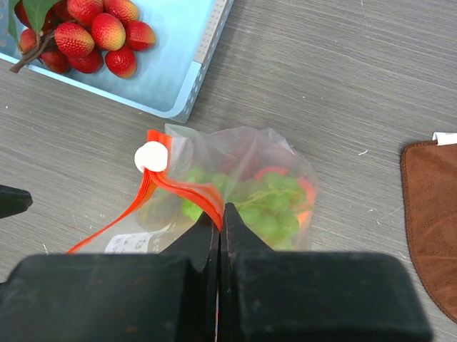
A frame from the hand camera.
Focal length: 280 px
How far does the camera sit from the food at (121,60) in centimetres?
34.0 cm
How wide does the food at (121,60) measure in centimetres?
3.6 cm
